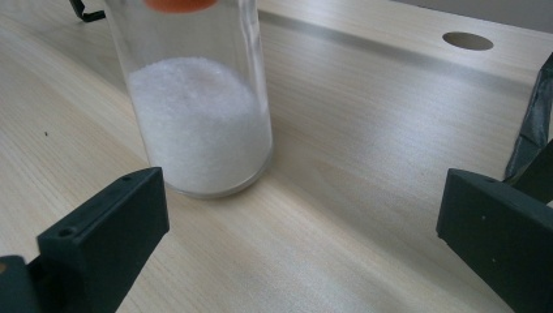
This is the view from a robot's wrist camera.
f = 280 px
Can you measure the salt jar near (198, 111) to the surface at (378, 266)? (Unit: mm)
Approximately 122 millimeters.
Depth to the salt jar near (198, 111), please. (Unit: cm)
14.4 centimeters, roughly.
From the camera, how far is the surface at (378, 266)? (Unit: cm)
Close to 14.5 centimeters.
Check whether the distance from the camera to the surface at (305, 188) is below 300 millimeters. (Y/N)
Y
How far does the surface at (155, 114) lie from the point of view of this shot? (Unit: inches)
5.8 inches, roughly.
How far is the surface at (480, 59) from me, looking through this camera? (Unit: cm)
Approximately 31.2 centimeters.
